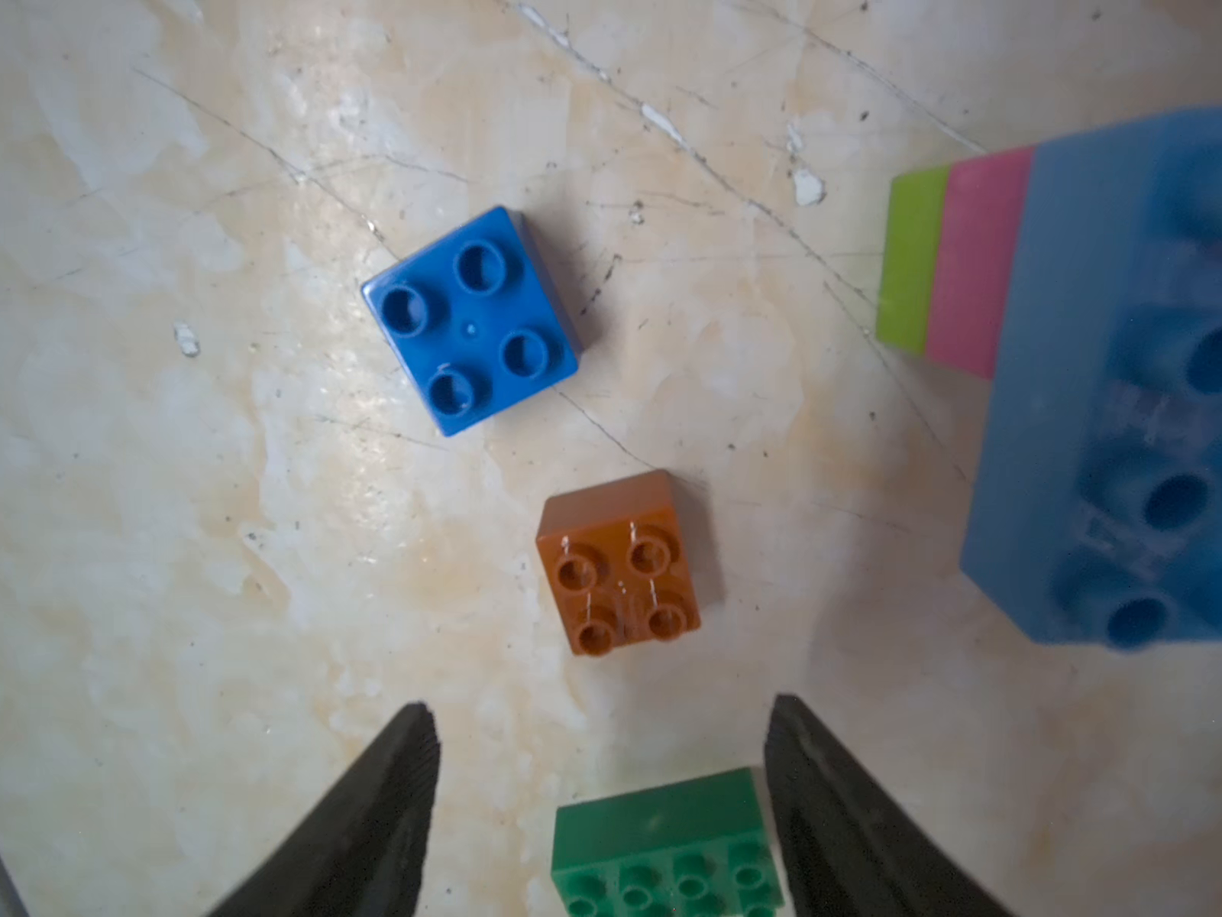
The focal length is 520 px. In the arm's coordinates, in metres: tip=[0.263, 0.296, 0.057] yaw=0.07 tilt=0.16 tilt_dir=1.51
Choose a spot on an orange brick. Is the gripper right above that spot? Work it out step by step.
Orange brick: at (620, 563)
Going straight down, the gripper lands at: (593, 647)
Gap right in the image ≈ 0.006 m
Gap up in the image ≈ 0.019 m
Image right, in the arm's axes = (cos(yaw), sin(yaw)) = (cos(0.07), sin(0.07)) = (0.998, 0.070)
Image up, in the arm's axes = (-sin(yaw), cos(yaw)) = (-0.070, 0.998)
Move = gap right × image right + gap up × image up = 0.006 × (0.998, 0.070) + 0.019 × (-0.070, 0.998) = (0.005, 0.019) m
Goal = tip + move = (0.263, 0.296) + (0.005, 0.019) = (0.268, 0.315) m
Length of the move = √(0.005² + 0.019²) = 0.01965 m
Lined up (within 0.02 m)? 0.01965 < 0.02, so yes
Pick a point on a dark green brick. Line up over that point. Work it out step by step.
Dark green brick: at (666, 848)
Going straight down, the gripper lands at: (593, 647)
Gap right in the image ≈ 0.020 m
Gap up in the image ≈ -0.068 m
Image right, in the arm's axes = (cos(yaw), sin(yaw)) = (cos(0.07), sin(0.07)) = (0.998, 0.070)
Image up, in the arm's axes = (-sin(yaw), cos(yaw)) = (-0.070, 0.998)
Move = gap right × image right + gap up × image up = 0.020 × (0.998, 0.070) + (-0.068) × (-0.070, 0.998) = (0.025, -0.066) m
Goal = tip + move = (0.263, 0.296) + (0.025, -0.066) = (0.288, 0.230) m
Length of the move = √(0.025² + (-0.066)²) = 0.071 m
Lined up to begin with (within 0.02 m)? 0.071 ≥ 0.02, so no
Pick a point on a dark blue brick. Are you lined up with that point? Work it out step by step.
Dark blue brick: at (471, 323)
Going straight down, the gripper lands at: (593, 647)
Gap right in the image ≈ -0.024 m
Gap up in the image ≈ 0.069 m
Image right, in the arm's axes = (cos(yaw), sin(yaw)) = (cos(0.07), sin(0.07)) = (0.998, 0.070)
Image up, in the arm's axes = (-sin(yaw), cos(yaw)) = (-0.070, 0.998)
Move = gap right × image right + gap up × image up = -0.024 × (0.998, 0.070) + 0.069 × (-0.070, 0.998) = (-0.029, 0.067) m
Goal = tip + move = (0.263, 0.296) + (-0.029, 0.067) = (0.234, 0.363) m
Length of the move = √((-0.029)² + 0.067²) = 0.073 m
Lined up (within 0.02 m)? 0.073 ≥ 0.02, so no
